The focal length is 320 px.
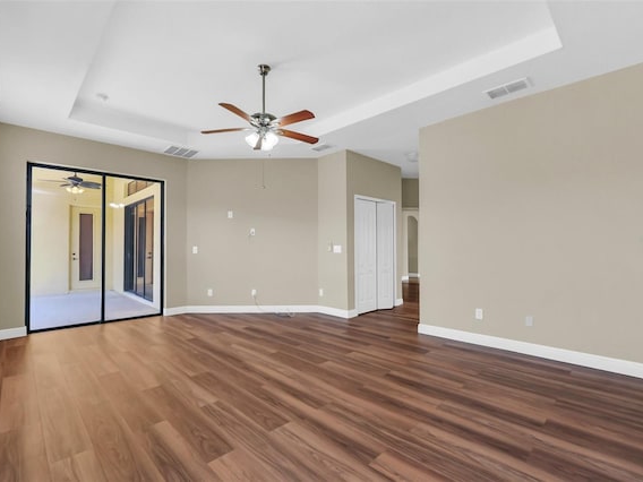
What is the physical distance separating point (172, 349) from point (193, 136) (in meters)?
3.37

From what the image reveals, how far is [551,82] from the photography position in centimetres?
333

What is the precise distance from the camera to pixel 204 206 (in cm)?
598

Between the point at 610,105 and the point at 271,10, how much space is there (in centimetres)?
333

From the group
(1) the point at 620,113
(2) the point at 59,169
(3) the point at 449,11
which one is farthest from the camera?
(2) the point at 59,169

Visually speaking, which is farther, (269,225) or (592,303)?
(269,225)

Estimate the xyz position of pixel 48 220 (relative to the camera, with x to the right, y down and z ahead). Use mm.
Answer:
(-4139, -319, 4858)

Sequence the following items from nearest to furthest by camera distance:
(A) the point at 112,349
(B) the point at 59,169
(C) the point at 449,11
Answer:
(C) the point at 449,11
(A) the point at 112,349
(B) the point at 59,169

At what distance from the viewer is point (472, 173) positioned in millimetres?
4138

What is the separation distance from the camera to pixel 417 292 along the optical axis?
27.0 ft

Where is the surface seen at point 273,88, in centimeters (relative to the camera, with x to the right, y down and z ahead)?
(-57, -180, 381)

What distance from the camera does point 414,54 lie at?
10.3ft

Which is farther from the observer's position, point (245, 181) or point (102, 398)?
point (245, 181)

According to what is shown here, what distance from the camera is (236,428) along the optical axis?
2.22 meters

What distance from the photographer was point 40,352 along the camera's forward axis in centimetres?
375

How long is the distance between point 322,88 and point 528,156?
249cm

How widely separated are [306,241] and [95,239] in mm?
3512

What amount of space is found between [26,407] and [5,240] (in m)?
2.89

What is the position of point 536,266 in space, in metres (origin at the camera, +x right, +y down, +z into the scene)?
(2.39, 0.28, 3.64)

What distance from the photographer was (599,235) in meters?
3.26

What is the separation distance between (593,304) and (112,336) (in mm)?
5750

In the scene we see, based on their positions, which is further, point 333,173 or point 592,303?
point 333,173

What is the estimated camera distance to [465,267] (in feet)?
13.7
